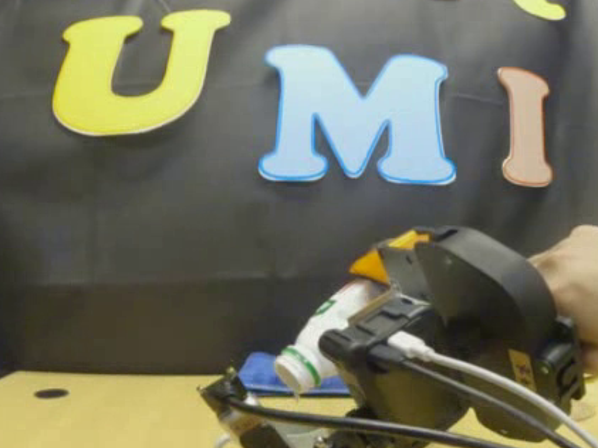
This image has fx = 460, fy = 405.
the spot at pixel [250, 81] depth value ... 0.868 metres
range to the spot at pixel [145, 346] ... 0.793 metres
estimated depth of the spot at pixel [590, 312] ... 0.194 metres
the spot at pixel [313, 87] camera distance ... 0.877 metres
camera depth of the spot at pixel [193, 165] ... 0.828 metres
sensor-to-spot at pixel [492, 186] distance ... 0.897 metres
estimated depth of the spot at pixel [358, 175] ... 0.856 metres
